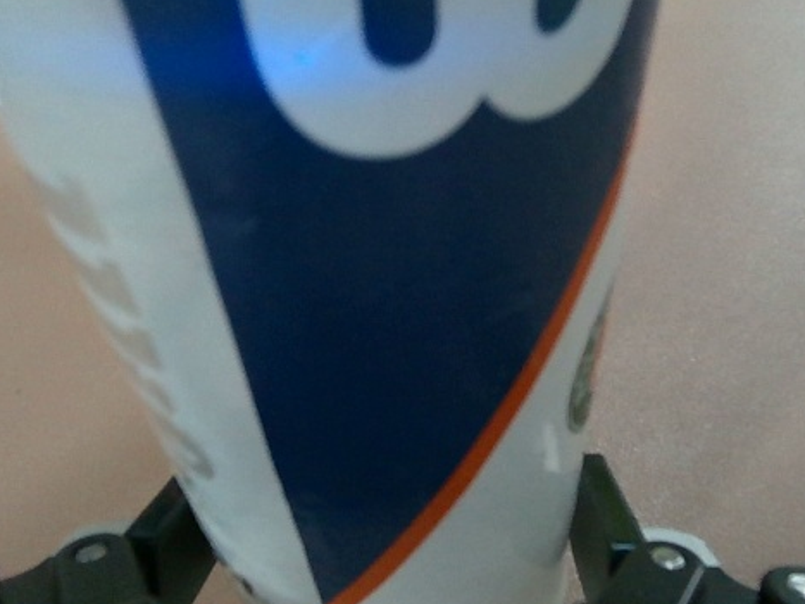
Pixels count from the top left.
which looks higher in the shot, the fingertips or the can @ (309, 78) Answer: In the shot, the can @ (309, 78) appears higher than the fingertips.
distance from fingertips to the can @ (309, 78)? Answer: 13.1 cm from the fingertips.
